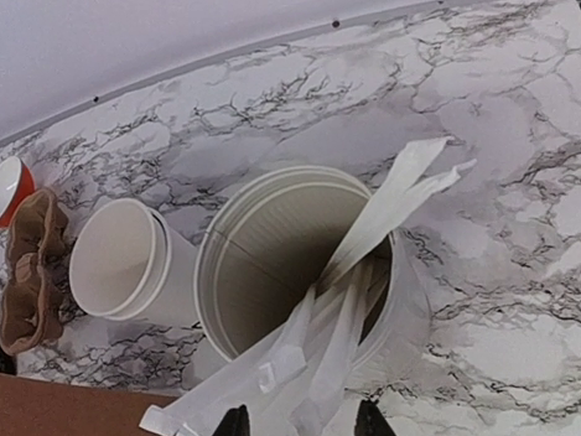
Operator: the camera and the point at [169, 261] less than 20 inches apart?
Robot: yes
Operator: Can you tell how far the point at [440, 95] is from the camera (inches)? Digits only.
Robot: 14.9
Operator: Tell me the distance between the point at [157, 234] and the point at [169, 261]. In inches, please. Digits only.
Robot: 0.8
